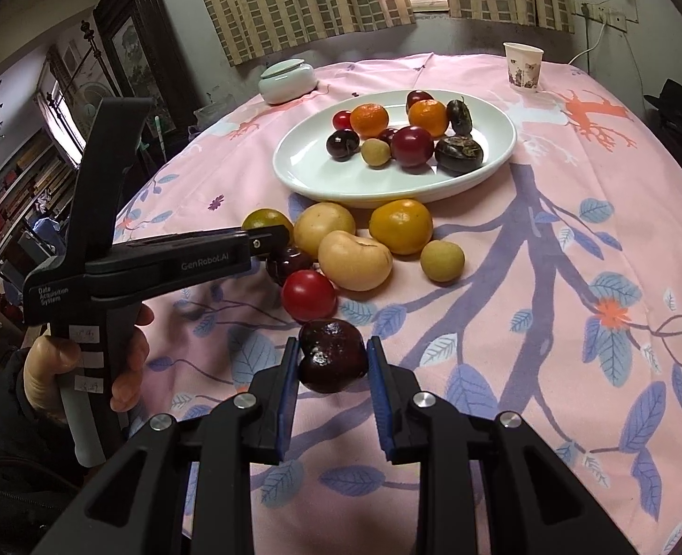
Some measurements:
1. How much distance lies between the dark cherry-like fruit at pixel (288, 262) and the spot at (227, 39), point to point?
approximately 59.2 inches
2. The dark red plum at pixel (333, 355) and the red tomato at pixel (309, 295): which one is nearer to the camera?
the dark red plum
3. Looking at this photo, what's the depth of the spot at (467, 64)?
approximately 18.4 inches
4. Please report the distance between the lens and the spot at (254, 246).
approximately 7.0 inches
